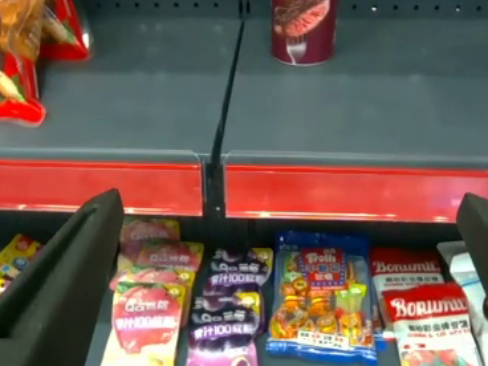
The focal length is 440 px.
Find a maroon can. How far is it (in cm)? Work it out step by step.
Position in the image: (316, 12)
Opposite edges: (272, 22), (336, 22)
Apparent size = 336 − 272 = 64 px
Physical size ≈ 6.0 cm
Depth = focal length × physical size / apparent size = 440 × 6.0 / 64 = 41.2 cm
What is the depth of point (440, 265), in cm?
70.3
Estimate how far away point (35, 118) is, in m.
0.362
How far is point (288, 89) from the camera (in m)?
0.391
